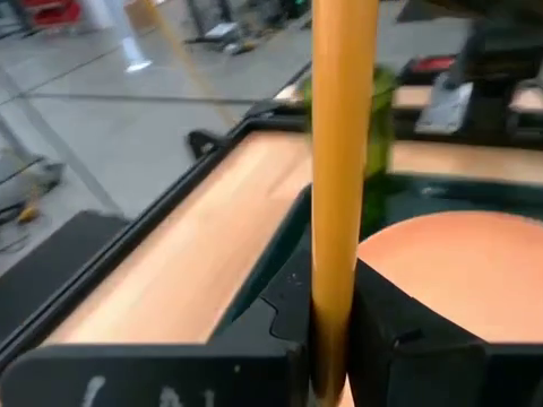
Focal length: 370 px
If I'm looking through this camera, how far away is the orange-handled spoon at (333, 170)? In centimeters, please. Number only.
6
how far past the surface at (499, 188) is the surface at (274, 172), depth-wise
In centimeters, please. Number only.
15
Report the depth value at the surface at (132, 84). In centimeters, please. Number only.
418
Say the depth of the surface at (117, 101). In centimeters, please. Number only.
385
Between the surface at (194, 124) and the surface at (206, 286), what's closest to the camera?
surface at (206, 286)
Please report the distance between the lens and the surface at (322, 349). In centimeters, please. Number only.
8
